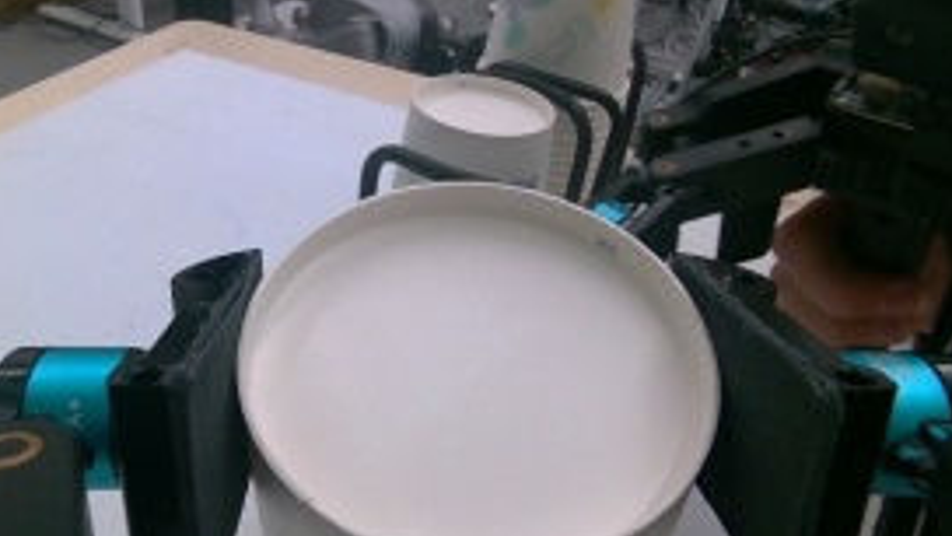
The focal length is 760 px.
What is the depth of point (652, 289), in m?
0.10
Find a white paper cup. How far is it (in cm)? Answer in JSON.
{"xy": [481, 120], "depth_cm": 26.6}
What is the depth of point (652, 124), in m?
0.23
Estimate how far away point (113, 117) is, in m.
0.54
